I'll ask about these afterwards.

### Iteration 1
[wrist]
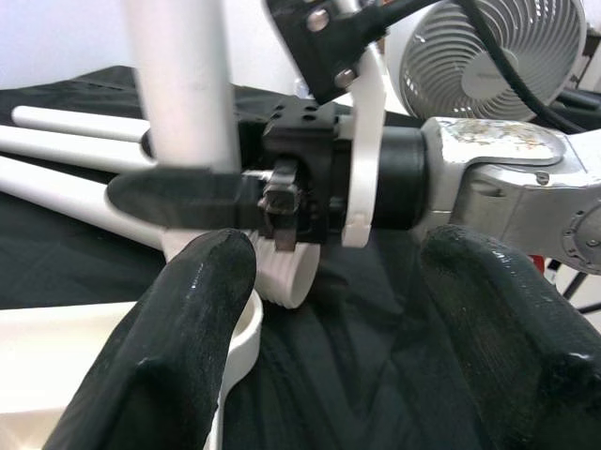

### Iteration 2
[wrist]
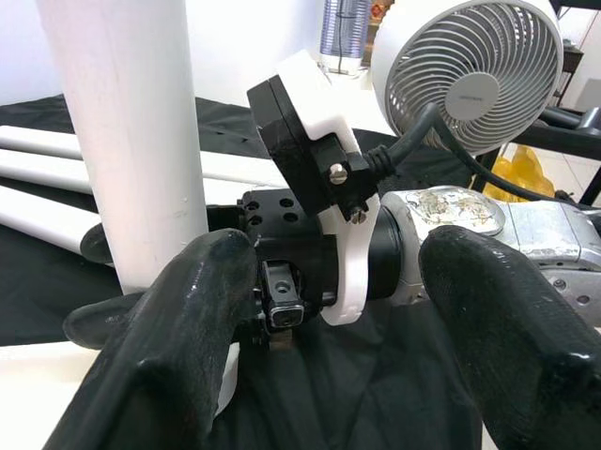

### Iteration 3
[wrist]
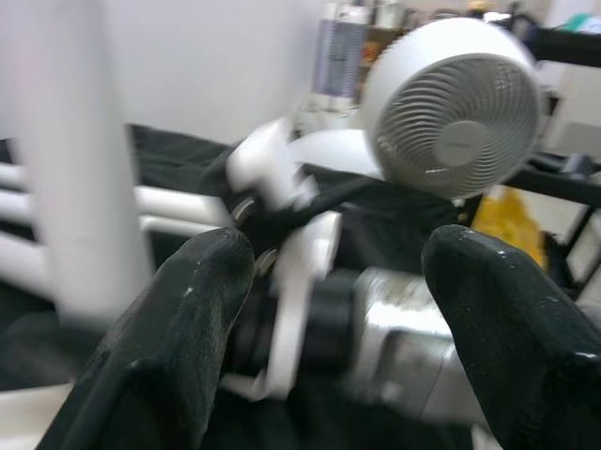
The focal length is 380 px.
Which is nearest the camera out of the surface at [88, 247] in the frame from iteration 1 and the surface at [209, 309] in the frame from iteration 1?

the surface at [209, 309] in the frame from iteration 1

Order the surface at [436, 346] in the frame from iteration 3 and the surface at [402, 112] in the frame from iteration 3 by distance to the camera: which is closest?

the surface at [436, 346] in the frame from iteration 3

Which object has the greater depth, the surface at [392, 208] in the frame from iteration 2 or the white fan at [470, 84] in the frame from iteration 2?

the white fan at [470, 84] in the frame from iteration 2

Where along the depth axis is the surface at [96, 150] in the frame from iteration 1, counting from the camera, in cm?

31.4 cm

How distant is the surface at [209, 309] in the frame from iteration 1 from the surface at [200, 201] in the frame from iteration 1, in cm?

7.9 cm

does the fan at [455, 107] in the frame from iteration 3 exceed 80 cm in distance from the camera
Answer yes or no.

no

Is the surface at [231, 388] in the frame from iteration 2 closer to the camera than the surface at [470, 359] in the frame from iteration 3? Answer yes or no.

no

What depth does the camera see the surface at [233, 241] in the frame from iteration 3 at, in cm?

8.7 cm

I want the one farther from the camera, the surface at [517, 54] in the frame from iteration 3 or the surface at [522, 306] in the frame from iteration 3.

the surface at [517, 54] in the frame from iteration 3

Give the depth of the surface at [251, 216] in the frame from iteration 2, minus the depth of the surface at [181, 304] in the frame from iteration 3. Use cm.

10.1 cm

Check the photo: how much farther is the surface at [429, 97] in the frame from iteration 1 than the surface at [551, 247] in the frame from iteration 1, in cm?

40.1 cm

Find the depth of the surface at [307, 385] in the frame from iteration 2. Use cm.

21.2 cm

